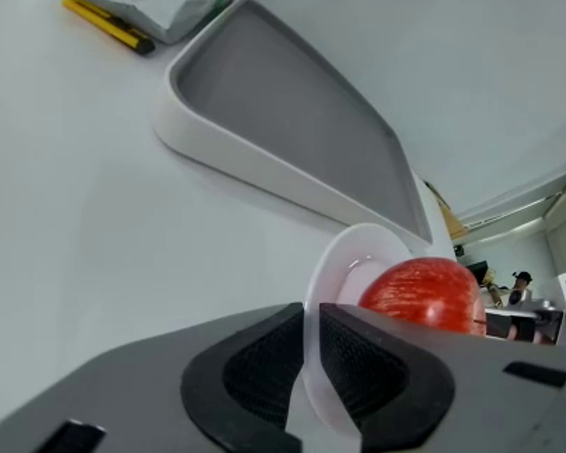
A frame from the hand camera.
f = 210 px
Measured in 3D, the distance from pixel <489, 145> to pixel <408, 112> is 51.3 centimetres.
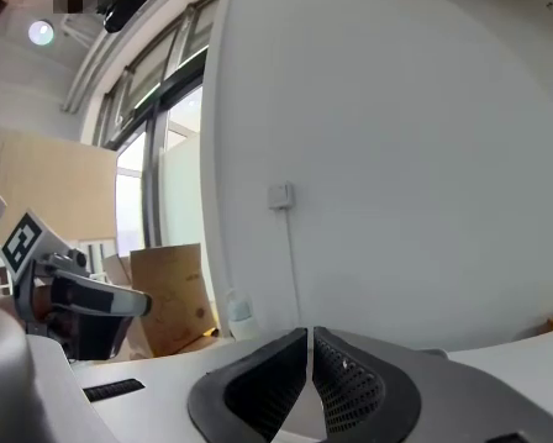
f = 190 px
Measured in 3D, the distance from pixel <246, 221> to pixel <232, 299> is 30.5 centimetres.
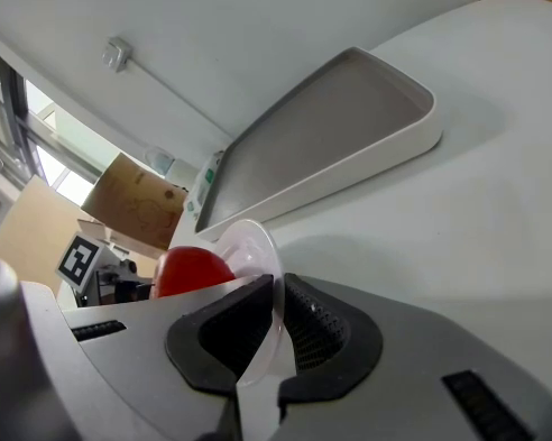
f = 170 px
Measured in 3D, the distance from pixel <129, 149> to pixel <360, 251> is 87.0 centimetres.
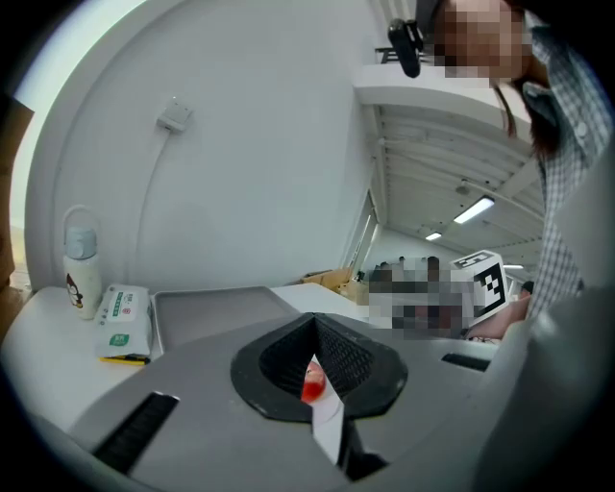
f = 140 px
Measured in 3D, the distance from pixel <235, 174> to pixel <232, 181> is 3.1 centimetres.
